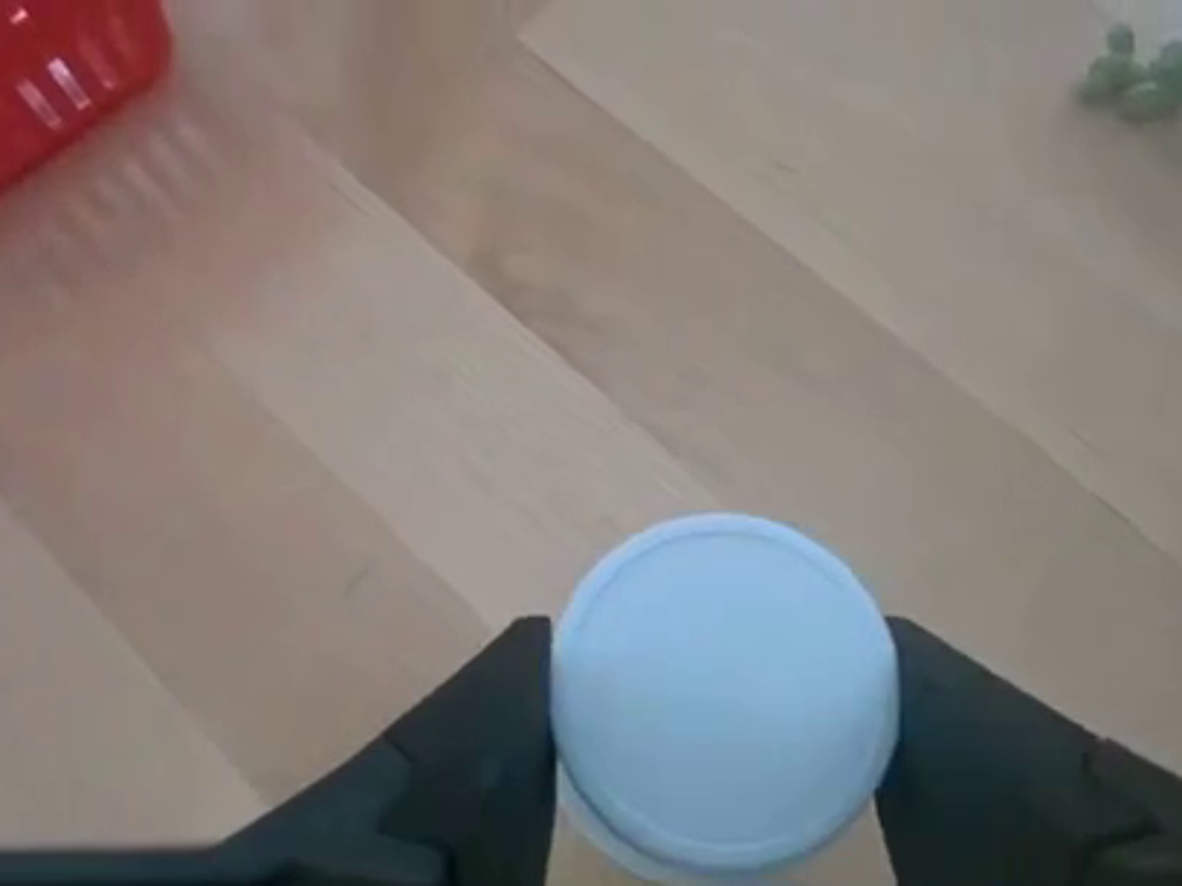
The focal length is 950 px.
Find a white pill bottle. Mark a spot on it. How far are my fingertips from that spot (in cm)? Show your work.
Where the fingertips would meet: pixel (709, 680), depth ≈ 10.9 cm
White pill bottle: pixel (728, 696), depth ≈ 8.7 cm
Ahead = object depth − fingertip depth = 8.7 − 10.9 = -2.2 cm
Right of the fingertips ≈ 0.0 cm
Down from the fingertips ≈ -0.2 cm
Total distance = √(ahead² + right² + down²) = √((-2.2)² + 0.0² + (-0.2)²) = 2.2 cm
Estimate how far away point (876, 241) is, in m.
0.169
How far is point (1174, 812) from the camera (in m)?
0.064
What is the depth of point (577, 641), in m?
0.090
